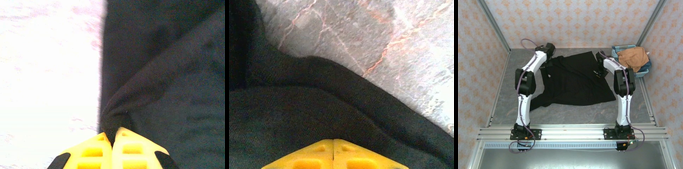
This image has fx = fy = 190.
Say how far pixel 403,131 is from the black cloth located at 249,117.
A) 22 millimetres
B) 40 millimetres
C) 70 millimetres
C
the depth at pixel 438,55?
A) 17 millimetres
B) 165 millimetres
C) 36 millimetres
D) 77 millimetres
D
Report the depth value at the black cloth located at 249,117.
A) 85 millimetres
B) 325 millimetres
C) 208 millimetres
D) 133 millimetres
A
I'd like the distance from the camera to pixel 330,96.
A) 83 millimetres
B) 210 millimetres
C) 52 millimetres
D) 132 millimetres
A
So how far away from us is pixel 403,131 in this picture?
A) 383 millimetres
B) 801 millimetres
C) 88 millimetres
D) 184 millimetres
C
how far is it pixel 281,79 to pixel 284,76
2 millimetres
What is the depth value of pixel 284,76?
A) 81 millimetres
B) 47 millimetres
A
